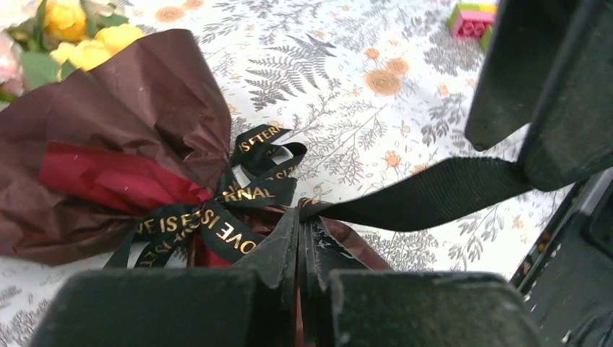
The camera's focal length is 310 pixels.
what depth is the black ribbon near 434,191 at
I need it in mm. 94 millimetres
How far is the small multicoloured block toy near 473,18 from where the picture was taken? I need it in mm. 427 millimetres
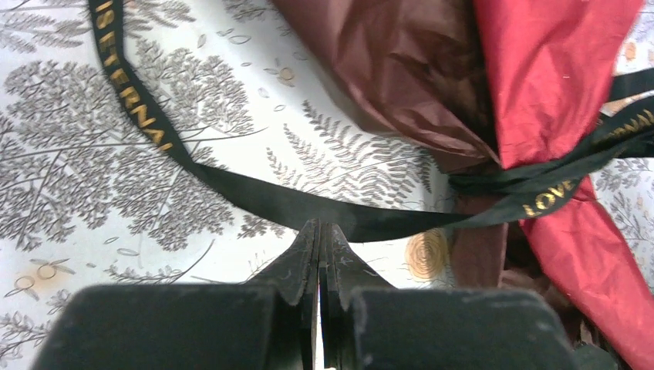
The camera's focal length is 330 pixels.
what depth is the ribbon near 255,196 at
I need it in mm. 191 millimetres
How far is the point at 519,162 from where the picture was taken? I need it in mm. 185 millimetres
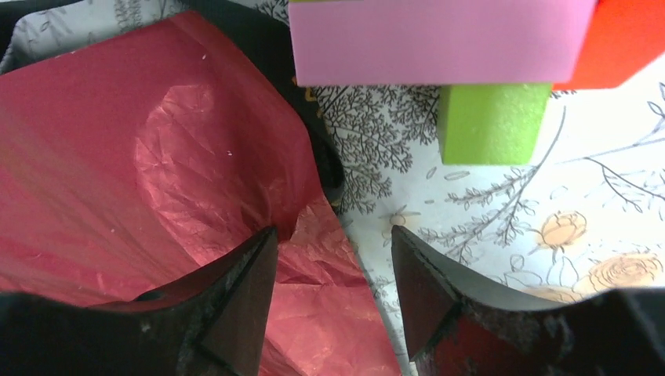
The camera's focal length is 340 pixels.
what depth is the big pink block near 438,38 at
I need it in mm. 75 millimetres
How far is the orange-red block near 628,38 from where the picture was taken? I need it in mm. 79 millimetres
